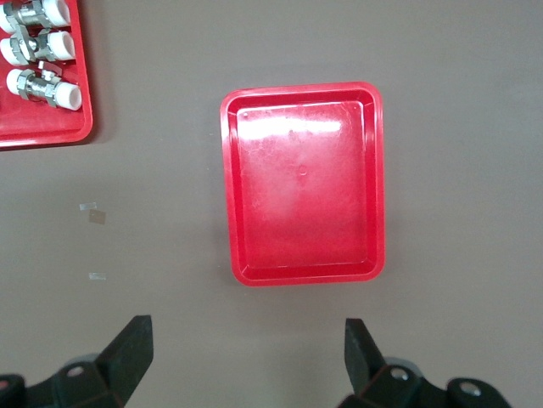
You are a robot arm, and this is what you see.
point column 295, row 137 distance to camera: 56.3 cm.
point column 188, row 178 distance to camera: 57.9 cm.
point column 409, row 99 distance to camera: 55.1 cm.
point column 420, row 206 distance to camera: 57.4 cm.
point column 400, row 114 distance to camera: 55.4 cm.
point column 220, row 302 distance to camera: 60.8 cm.
